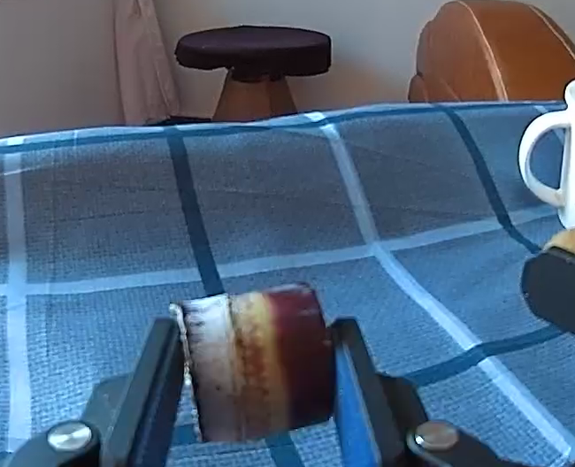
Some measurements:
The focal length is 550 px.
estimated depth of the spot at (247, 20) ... 2.325 m
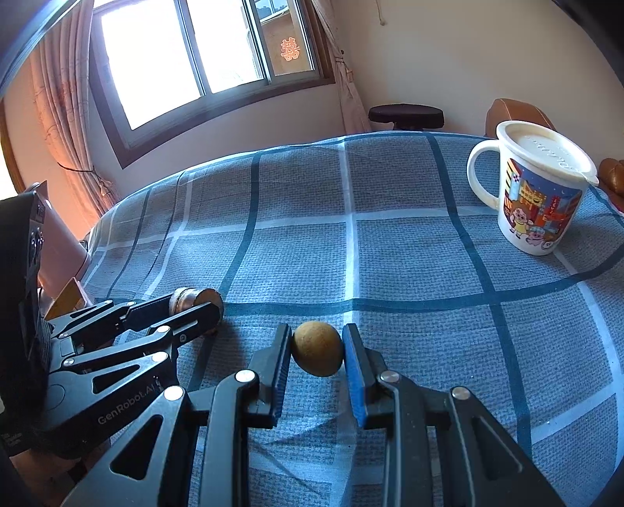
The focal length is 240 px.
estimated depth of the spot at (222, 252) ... 0.228 m
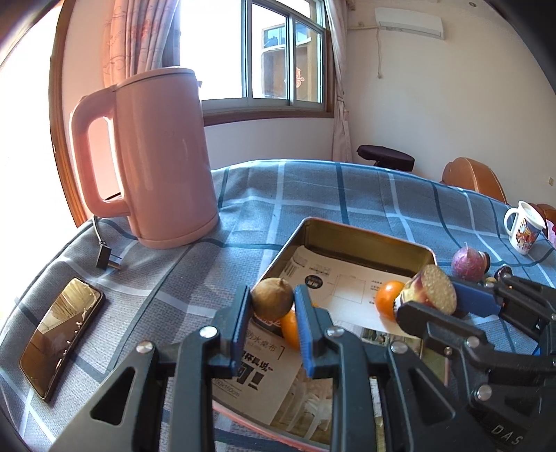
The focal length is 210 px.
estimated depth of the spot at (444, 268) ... 0.214 m
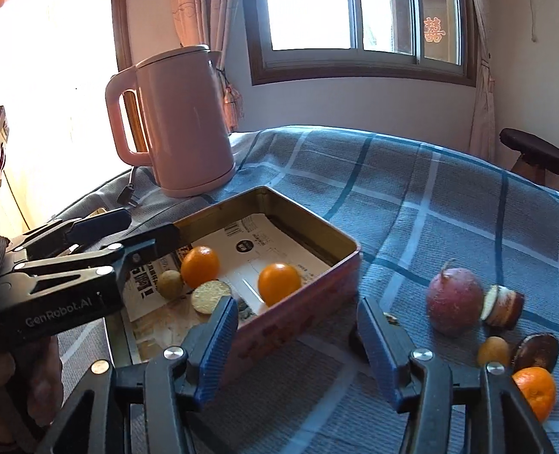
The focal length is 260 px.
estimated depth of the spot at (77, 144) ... 0.887 m
